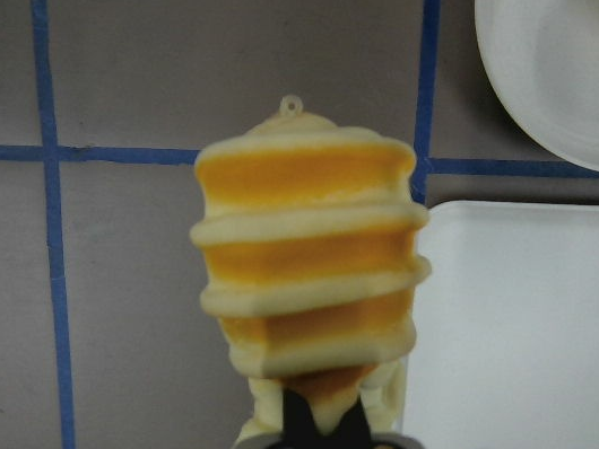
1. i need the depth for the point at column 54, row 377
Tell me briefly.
36.7 cm.
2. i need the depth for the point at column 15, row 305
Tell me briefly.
Close to 35.6 cm.
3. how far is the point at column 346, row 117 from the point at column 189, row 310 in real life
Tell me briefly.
Looks like 16.6 cm.
